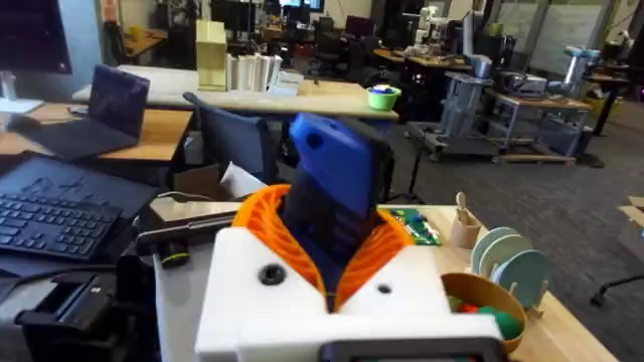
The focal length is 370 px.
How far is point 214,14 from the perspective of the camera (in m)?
4.168

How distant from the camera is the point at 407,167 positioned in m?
3.554

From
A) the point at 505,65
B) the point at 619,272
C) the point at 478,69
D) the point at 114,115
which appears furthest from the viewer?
the point at 505,65

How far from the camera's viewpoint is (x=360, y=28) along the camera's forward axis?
5090mm

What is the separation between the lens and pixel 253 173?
155.6 cm

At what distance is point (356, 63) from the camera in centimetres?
461.6

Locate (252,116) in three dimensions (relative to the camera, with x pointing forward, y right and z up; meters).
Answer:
(1.949, -0.393, 0.317)

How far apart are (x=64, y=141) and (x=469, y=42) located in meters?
3.976

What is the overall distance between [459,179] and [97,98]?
302.3 centimetres

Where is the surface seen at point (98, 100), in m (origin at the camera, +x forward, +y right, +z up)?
(1.433, -0.889, 0.296)

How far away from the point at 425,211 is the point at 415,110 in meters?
3.910

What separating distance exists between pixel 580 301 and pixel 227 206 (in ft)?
7.335

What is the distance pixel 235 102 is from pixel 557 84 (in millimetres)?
3982

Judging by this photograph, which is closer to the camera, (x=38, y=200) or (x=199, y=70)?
(x=38, y=200)

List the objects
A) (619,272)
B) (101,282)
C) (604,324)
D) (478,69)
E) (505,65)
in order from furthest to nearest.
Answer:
1. (505,65)
2. (478,69)
3. (619,272)
4. (604,324)
5. (101,282)

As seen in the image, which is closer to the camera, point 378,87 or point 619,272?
point 378,87

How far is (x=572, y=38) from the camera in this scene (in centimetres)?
473.1

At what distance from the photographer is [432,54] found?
14.846 feet

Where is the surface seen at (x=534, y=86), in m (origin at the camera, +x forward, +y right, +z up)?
(4.189, 2.375, 1.015)

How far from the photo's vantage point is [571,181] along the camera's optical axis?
3.844 m

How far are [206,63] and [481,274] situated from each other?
183.4 centimetres

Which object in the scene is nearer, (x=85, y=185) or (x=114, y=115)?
(x=85, y=185)

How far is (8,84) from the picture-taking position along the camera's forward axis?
59.09 inches
